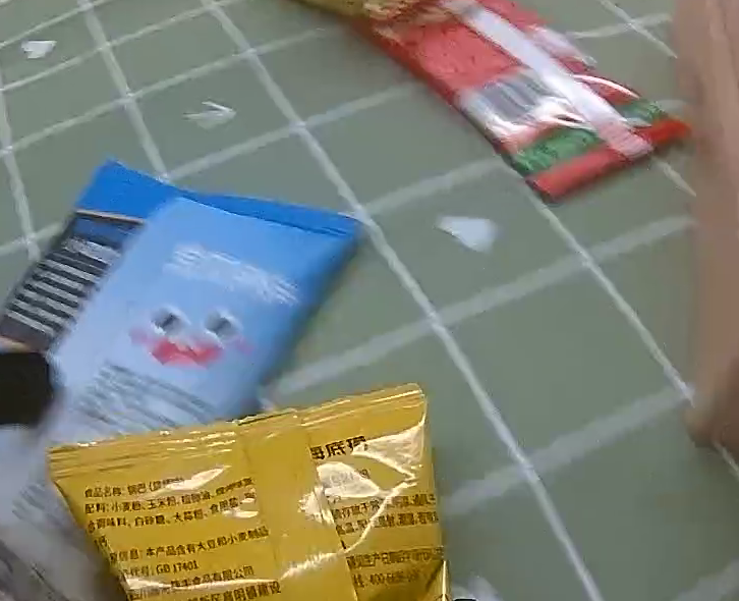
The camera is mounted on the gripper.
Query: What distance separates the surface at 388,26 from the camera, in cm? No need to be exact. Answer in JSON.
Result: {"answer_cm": 28}
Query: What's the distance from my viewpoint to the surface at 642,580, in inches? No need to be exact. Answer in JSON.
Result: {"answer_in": 6}
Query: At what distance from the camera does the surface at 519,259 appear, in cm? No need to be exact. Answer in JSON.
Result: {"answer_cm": 22}
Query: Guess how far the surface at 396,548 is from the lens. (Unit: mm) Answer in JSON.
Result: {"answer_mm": 126}
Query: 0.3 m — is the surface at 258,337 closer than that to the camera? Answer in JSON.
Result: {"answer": true}
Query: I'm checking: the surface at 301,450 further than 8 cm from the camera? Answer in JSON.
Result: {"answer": true}
